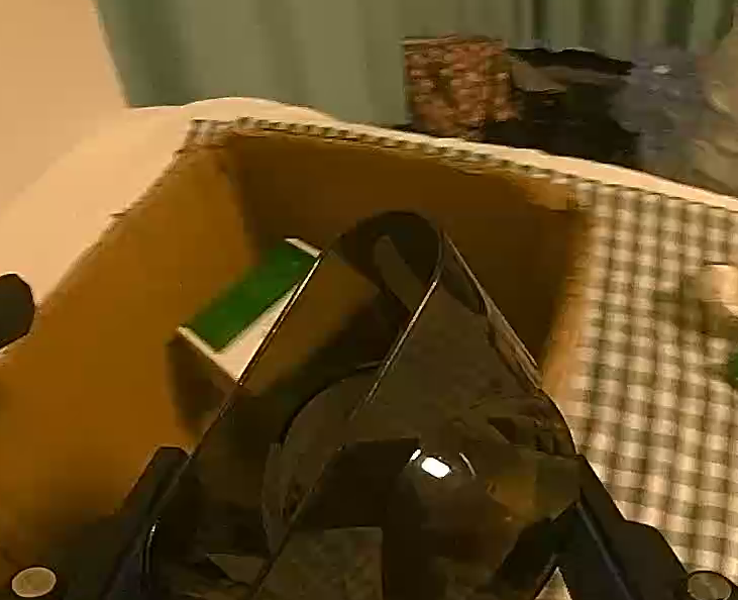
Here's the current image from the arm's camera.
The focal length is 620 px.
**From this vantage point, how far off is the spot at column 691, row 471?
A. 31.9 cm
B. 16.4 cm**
A.

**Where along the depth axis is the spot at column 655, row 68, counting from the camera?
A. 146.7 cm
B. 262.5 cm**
A.

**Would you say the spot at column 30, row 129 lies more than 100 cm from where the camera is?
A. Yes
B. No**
B.

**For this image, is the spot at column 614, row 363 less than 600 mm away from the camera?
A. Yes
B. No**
A.

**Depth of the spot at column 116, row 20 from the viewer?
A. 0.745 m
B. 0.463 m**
A.

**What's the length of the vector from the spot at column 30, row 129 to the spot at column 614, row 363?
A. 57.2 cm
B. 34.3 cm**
A.

